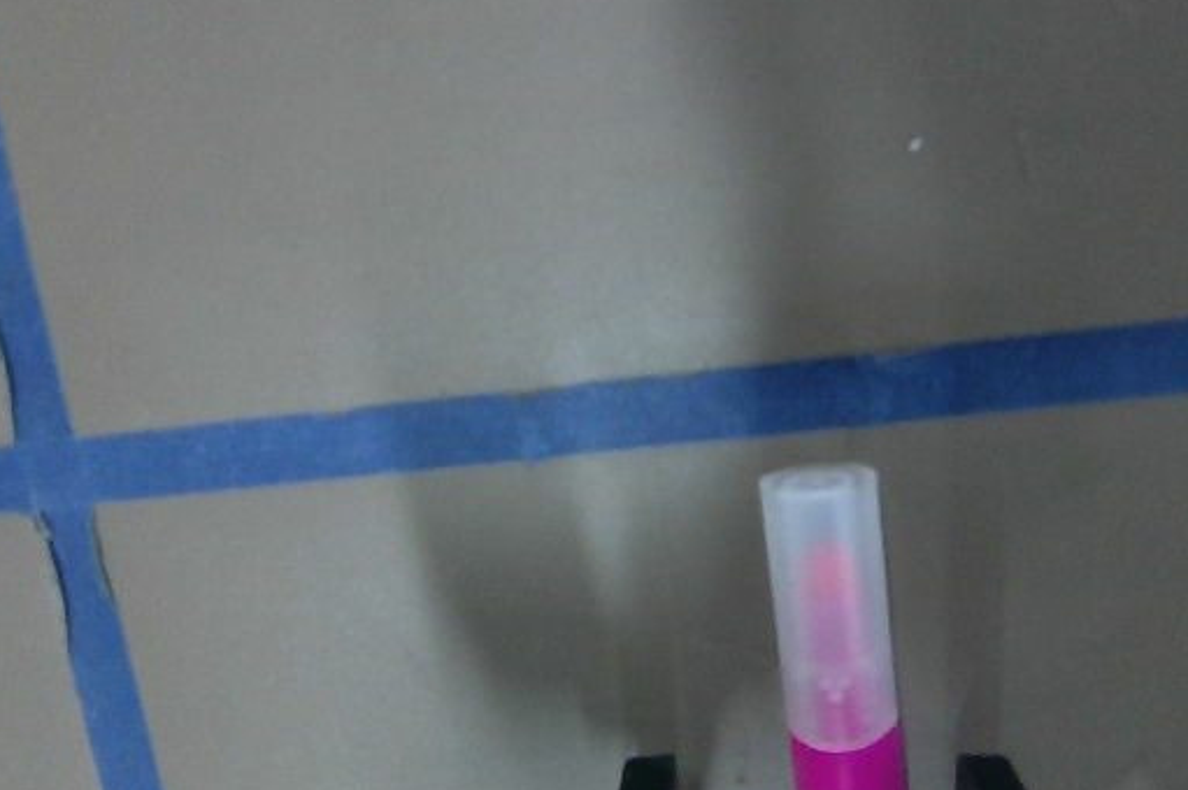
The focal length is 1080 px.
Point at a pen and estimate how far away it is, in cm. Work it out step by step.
Location: (821, 510)
Opposite edges: (792, 734), (899, 723)
Size in the image = sqrt((899 - 792)**2 + (734 - 723)**2) = 108 px
Actual size ~ 1.5 cm
Depth = focal length * actual size / size in the image = 1080 * 1.5 / 108 = 15.0 cm
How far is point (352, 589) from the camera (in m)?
0.159
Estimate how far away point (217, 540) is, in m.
0.159
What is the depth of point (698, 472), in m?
0.152
